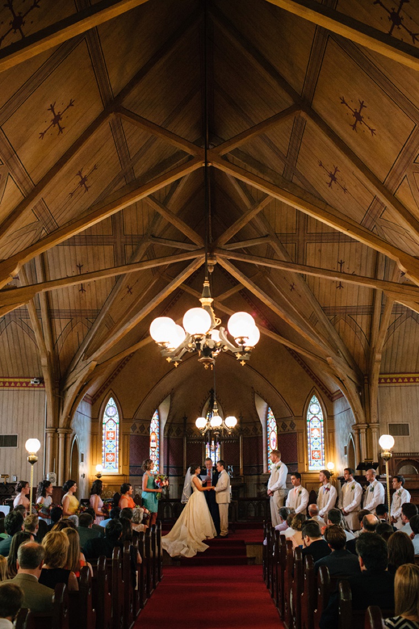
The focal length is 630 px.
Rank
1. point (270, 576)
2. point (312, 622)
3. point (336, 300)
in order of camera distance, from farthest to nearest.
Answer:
1. point (336, 300)
2. point (270, 576)
3. point (312, 622)

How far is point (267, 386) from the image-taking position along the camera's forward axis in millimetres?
18281

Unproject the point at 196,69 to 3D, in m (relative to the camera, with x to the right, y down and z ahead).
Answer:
(-0.21, -3.95, 10.17)

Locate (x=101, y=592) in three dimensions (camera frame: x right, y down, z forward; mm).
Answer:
(-770, 1973, 4477)

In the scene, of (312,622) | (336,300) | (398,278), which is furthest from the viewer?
(336,300)

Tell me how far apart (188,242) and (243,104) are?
5356mm

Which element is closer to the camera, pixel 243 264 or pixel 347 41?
pixel 347 41

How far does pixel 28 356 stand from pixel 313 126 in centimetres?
891

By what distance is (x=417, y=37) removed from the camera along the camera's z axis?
6.29 metres

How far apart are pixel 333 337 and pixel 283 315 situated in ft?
4.28

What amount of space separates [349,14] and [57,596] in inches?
251

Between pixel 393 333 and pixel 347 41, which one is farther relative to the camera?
pixel 393 333

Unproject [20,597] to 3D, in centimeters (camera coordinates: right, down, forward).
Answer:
(-87, 130, 289)

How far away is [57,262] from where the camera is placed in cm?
1257

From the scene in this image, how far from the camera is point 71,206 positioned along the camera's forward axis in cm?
1050

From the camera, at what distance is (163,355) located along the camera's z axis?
7832 mm

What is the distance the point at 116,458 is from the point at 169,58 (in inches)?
467

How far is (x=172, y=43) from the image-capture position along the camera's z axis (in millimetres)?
9031

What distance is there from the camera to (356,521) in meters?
11.0

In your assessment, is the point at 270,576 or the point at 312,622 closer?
the point at 312,622

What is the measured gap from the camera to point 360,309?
13.6 metres

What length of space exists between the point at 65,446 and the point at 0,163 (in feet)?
27.3

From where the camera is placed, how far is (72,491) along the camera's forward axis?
9102 mm
